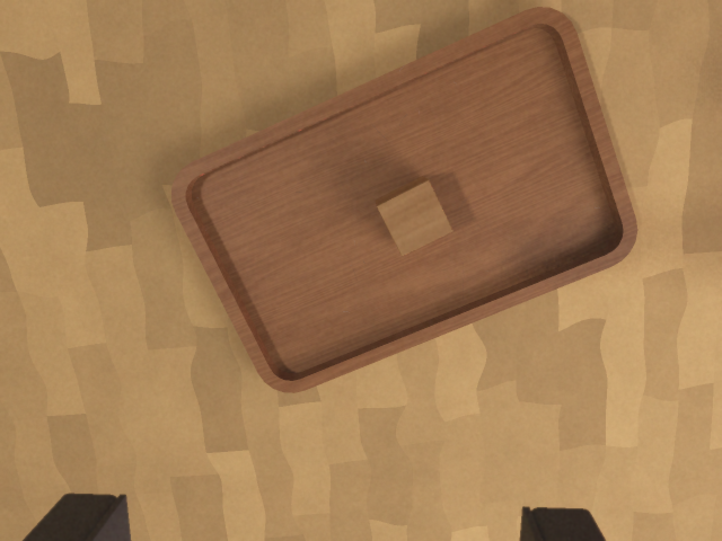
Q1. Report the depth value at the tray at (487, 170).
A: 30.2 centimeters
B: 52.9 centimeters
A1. A

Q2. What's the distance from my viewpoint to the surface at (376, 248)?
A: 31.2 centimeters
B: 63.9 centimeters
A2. A

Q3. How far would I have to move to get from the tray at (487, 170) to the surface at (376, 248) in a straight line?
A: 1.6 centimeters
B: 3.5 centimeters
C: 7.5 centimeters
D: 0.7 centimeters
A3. C

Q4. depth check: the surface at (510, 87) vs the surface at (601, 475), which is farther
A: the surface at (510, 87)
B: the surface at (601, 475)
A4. B

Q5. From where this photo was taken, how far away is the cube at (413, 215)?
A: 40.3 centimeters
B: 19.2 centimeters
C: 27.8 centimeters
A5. C

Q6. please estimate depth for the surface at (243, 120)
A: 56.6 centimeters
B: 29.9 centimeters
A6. B

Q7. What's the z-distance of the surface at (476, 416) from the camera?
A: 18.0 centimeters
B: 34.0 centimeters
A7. B

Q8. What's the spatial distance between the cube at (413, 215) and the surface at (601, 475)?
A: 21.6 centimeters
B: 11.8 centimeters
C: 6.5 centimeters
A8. A

